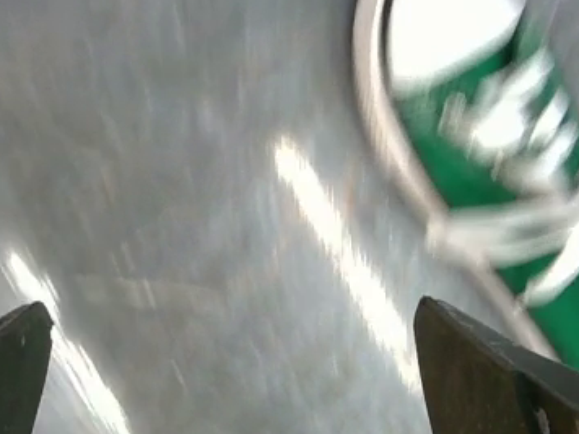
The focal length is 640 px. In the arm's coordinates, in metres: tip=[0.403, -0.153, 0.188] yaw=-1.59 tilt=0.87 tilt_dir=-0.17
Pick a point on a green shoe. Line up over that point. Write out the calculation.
Green shoe: pixel (474, 127)
Spot straight below the gripper: (174, 267)
Gap right in the picture ~ 0.129 m
Gap up in the picture ~ 0.063 m
Picture right, in the arm's axes = (cos(yaw), sin(yaw)) = (cos(-1.59), sin(-1.59)) = (-0.019, -1.000)
Picture up, in the arm's axes = (-sin(yaw), cos(yaw)) = (1.000, -0.019)
Move = gap right * picture right + gap up * picture up = 0.129 * (-0.019, -1.000) + 0.063 * (1.000, -0.019) = (0.061, -0.130) m
Goal = tip + move = (0.403, -0.153) + (0.061, -0.130) = (0.464, -0.283) m
Distance to move = sqrt(0.061**2 + (-0.130)**2) = 0.144 m
Already lined up (within 0.02 m)? 0.144 >= 0.02, so no
